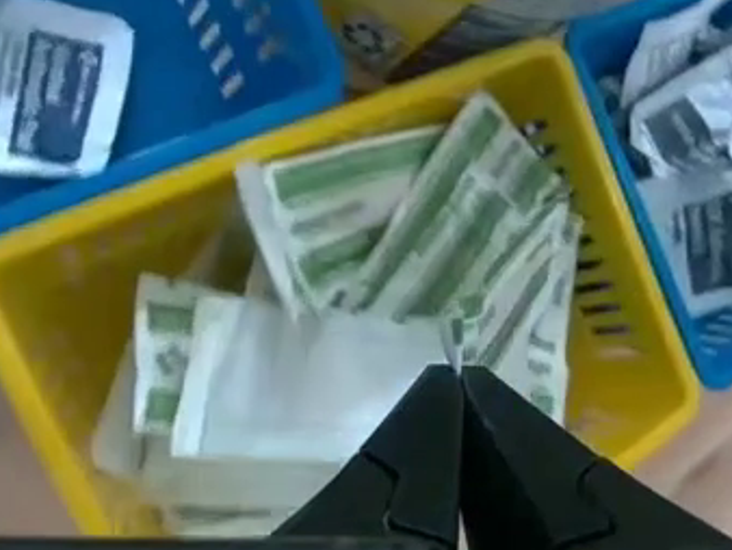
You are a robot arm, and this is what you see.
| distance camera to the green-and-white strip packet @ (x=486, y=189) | 0.19 m |
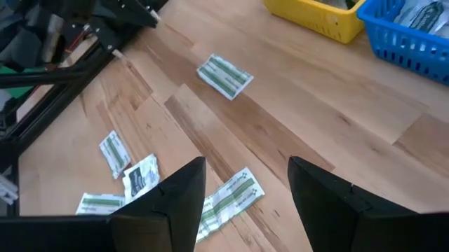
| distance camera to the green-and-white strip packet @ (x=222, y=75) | 0.31 m |
